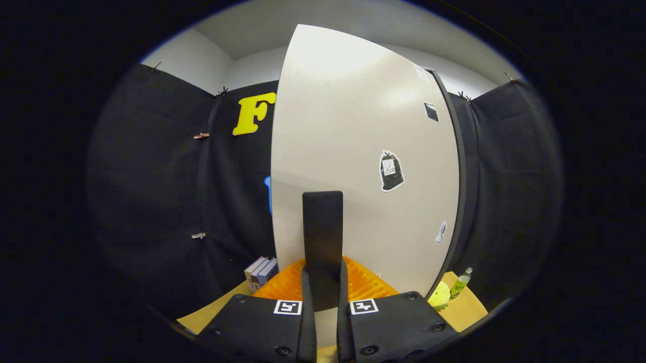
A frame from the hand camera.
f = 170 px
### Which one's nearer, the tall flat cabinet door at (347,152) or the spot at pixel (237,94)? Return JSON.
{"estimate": "tall flat cabinet door at (347,152)"}

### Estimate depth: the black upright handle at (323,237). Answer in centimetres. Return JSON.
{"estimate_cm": 13.1}

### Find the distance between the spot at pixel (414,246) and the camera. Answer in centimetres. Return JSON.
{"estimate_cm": 22.9}

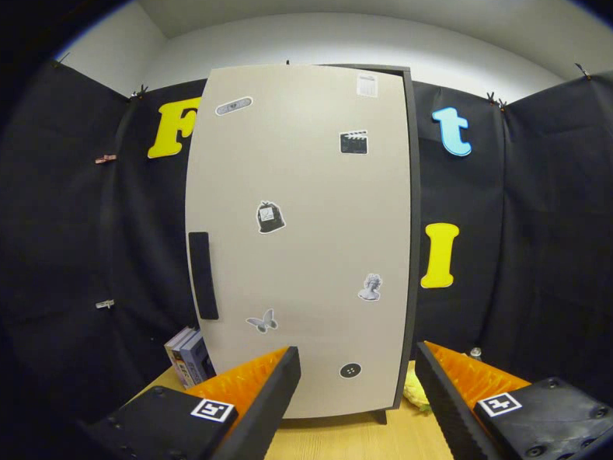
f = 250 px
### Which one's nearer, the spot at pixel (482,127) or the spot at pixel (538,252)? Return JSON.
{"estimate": "spot at pixel (538,252)"}

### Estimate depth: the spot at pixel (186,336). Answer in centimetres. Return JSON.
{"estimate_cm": 56.6}

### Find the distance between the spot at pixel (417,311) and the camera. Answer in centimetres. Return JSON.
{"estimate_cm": 85.8}

